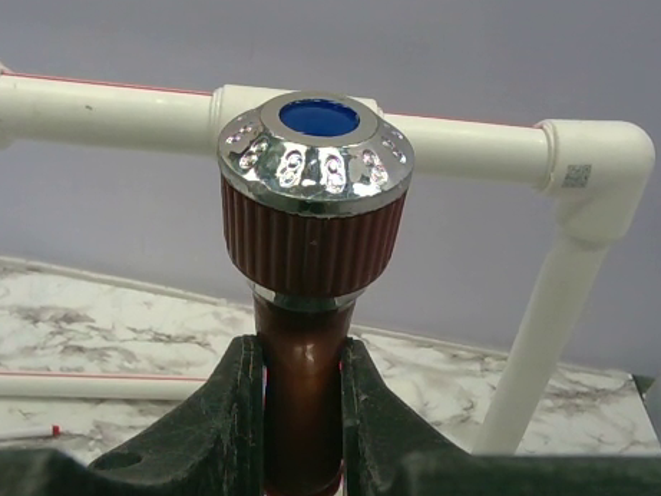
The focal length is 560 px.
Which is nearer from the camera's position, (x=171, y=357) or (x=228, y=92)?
(x=228, y=92)

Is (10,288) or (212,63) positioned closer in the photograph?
(212,63)

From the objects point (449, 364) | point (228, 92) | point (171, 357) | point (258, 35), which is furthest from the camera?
point (449, 364)

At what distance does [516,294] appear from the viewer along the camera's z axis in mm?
668

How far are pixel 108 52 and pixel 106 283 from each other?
0.960 ft

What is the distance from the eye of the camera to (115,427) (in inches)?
21.22

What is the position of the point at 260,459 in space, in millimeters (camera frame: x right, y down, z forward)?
(-16, 48, 126)

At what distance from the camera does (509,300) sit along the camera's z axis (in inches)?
26.47

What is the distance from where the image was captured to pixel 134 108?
8.22 inches

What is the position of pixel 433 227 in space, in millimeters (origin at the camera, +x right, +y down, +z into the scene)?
(116, -23, 637)

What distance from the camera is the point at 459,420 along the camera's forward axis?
23.73 inches

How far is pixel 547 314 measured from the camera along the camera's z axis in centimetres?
27.6

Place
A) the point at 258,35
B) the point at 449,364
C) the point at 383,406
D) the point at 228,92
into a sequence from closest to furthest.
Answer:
the point at 383,406, the point at 228,92, the point at 258,35, the point at 449,364

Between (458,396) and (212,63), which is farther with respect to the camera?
(458,396)

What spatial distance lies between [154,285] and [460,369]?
1.331 feet

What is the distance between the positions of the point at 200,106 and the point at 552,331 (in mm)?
197

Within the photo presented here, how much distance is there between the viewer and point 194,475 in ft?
0.231

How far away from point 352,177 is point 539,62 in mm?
498

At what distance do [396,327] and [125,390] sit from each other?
0.335 metres

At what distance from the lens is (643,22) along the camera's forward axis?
1.658 ft

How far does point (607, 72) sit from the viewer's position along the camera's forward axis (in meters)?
0.532

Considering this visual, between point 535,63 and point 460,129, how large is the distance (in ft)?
1.193

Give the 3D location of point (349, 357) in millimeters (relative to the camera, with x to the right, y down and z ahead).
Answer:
(4, 25, 126)
